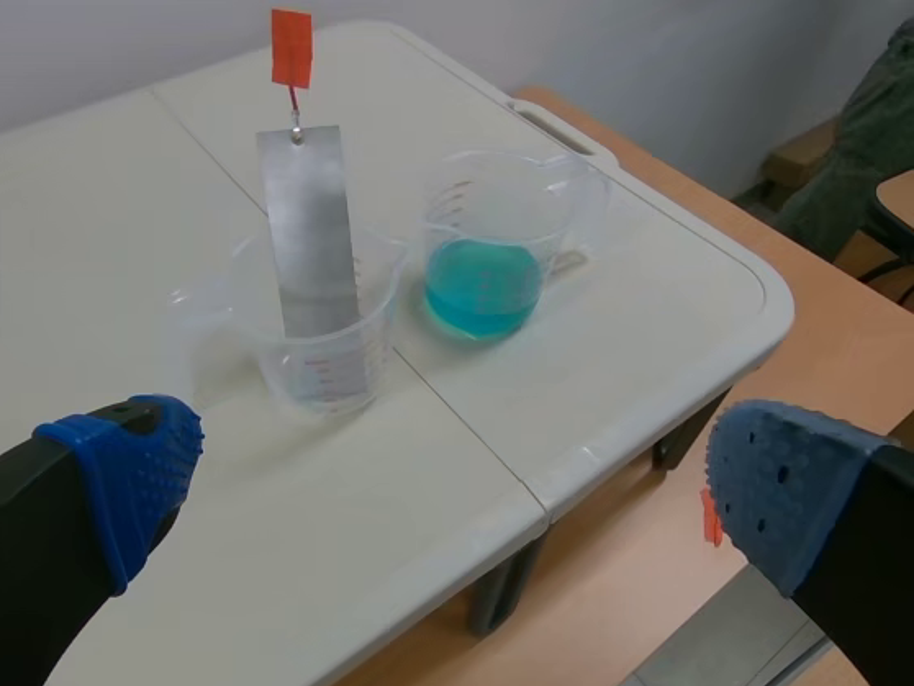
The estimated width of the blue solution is 3 inches.
